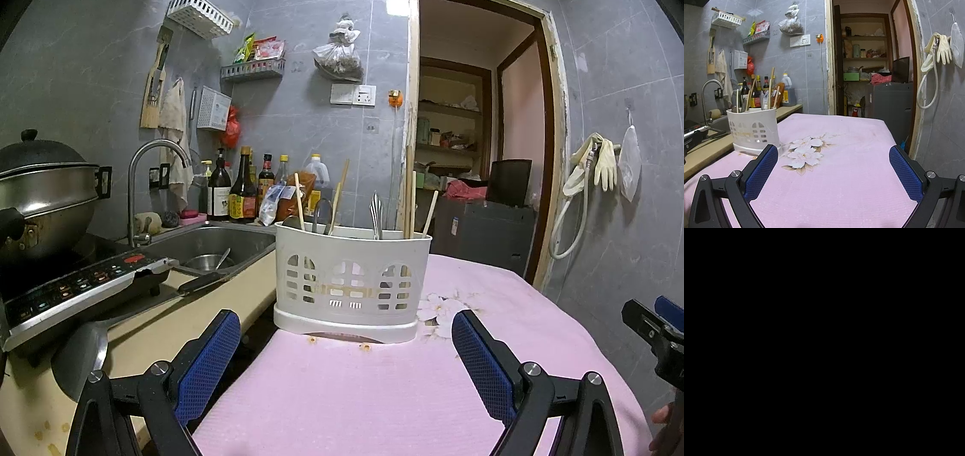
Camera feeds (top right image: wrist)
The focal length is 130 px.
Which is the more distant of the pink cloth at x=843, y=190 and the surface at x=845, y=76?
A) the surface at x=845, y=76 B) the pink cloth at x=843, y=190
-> A) the surface at x=845, y=76
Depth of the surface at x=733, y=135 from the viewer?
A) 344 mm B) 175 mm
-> A) 344 mm
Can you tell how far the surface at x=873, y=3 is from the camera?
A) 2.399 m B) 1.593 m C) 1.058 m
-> B) 1.593 m
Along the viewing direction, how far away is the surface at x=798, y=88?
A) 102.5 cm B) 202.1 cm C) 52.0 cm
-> A) 102.5 cm
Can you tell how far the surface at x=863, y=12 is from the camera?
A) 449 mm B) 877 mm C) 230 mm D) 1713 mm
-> D) 1713 mm
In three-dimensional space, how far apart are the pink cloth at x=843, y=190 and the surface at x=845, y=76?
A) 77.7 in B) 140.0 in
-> A) 77.7 in
